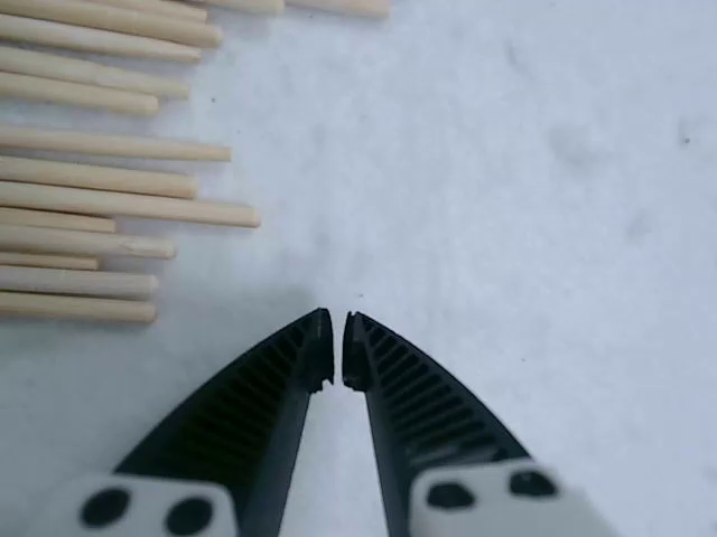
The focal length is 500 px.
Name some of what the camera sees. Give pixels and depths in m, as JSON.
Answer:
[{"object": "loose chopsticks", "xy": [100, 180], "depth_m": 0.129}]

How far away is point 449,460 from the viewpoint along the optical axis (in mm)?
84

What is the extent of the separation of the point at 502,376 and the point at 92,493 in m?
0.12

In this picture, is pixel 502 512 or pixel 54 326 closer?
pixel 502 512

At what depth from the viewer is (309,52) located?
0.15m

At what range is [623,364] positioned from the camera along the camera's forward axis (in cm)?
17.4

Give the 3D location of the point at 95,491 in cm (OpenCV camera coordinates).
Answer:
(-4.0, 3.3, 7.4)

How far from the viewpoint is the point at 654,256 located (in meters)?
0.18

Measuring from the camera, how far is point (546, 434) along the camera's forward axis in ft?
0.55

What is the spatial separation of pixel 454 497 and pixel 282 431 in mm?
36

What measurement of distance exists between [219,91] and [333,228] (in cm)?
5.1

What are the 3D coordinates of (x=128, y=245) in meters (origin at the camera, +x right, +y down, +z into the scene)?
(-0.063, -0.006, 0.133)

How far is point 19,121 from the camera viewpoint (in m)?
0.13

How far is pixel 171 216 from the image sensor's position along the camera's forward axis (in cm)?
13.5

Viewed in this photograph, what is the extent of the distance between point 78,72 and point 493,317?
136 mm

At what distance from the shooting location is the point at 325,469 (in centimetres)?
14.6

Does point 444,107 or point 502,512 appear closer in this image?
point 502,512

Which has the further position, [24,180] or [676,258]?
[676,258]
